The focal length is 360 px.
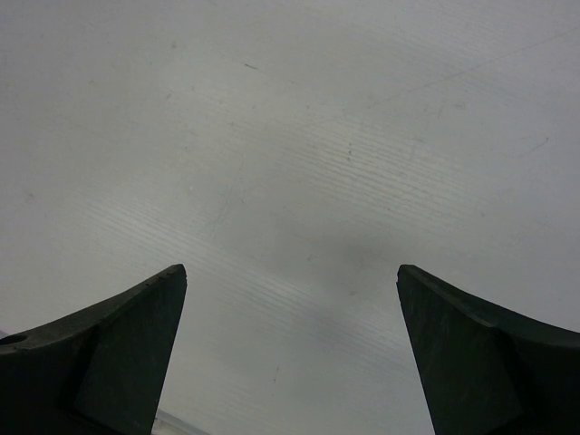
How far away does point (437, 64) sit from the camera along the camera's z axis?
244 millimetres

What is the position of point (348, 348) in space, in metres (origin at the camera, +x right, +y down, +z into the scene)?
(0.039, 0.093, 0.256)

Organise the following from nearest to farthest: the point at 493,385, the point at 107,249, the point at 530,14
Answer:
the point at 493,385
the point at 530,14
the point at 107,249

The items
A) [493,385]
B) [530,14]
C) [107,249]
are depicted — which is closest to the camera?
[493,385]

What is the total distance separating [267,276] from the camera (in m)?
0.263

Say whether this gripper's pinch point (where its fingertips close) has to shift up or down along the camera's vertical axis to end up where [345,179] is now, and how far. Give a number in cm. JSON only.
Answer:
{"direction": "up", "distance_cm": 5.2}

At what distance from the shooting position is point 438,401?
0.110 m

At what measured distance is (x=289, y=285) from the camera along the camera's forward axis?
0.261 m

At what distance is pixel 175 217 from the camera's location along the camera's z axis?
271 millimetres

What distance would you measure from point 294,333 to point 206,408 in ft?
0.300

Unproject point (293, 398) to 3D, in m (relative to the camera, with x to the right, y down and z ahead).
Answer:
(-0.001, 0.132, 0.262)

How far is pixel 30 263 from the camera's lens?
0.288m

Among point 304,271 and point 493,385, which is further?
point 304,271

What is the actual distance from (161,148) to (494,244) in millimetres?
250

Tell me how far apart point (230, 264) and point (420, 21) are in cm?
21.8

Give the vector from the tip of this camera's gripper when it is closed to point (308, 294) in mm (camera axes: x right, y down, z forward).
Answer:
(12, 31, 110)

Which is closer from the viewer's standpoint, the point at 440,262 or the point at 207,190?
the point at 440,262

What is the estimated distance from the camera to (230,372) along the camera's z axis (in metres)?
0.268

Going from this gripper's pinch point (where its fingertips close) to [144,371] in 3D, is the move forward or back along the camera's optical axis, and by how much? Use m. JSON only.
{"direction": "back", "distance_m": 0.040}

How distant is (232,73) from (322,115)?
0.243 ft

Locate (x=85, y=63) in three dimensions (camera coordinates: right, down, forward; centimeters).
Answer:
(-16.4, -12.3, 27.7)

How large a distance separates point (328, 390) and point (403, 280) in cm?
15.5

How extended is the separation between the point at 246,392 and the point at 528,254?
22.4cm

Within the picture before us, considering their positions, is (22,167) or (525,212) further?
(22,167)

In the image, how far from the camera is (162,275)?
131 millimetres

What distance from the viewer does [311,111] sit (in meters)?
0.256

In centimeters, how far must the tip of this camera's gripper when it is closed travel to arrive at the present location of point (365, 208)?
12.0
